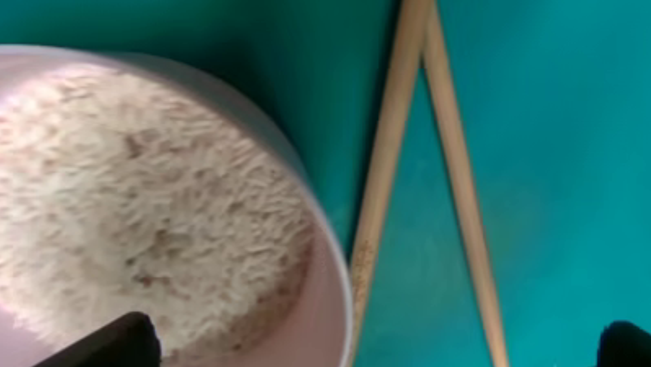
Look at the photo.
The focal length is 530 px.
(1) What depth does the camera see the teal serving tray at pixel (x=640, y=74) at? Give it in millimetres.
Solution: 140
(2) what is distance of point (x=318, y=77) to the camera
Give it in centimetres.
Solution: 14.5
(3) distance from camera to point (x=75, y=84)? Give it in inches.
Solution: 5.2
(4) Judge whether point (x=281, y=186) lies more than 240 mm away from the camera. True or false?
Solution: False
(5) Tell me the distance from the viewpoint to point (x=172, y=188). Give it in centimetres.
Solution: 14.3
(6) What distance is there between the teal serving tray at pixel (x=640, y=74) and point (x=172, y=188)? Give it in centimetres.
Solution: 13.3
